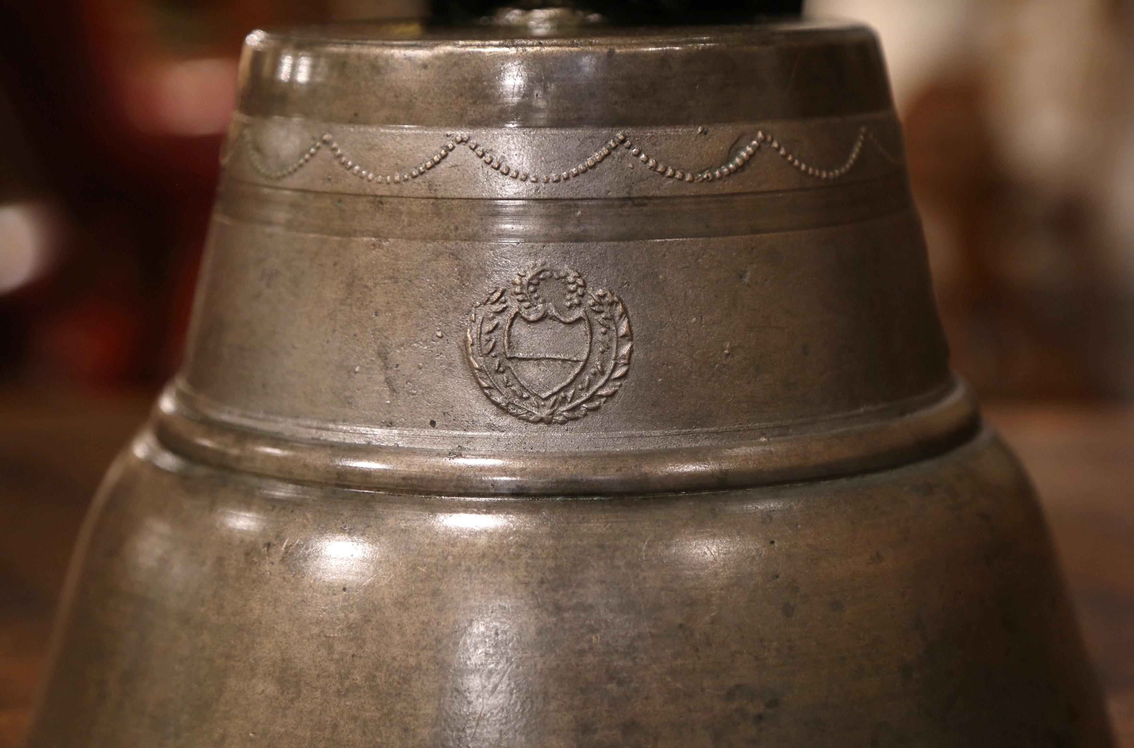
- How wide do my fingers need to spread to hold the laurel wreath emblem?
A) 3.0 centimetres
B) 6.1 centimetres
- A)
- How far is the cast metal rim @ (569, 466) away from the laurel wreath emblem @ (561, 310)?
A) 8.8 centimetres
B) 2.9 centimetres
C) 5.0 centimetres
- B)
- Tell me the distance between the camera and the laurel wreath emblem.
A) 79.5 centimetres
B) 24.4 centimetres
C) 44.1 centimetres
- C)
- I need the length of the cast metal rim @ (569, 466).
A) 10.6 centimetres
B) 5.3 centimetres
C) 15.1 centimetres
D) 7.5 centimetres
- C)
